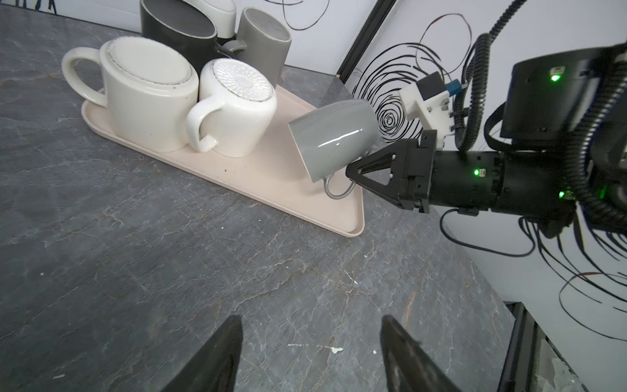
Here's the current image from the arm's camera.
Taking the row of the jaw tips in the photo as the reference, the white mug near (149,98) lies above it.
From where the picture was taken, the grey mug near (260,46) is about 31 centimetres away.
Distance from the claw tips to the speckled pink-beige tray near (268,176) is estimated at 26 centimetres.
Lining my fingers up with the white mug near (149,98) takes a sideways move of 15 centimetres to the left.
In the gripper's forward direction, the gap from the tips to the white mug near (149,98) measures 17 centimetres.
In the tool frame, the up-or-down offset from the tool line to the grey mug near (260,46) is 13 centimetres up.
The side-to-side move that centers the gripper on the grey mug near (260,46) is 7 centimetres to the left.
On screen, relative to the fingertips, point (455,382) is lower.
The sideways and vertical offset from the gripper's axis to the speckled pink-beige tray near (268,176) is 6 centimetres to the left and 3 centimetres down.
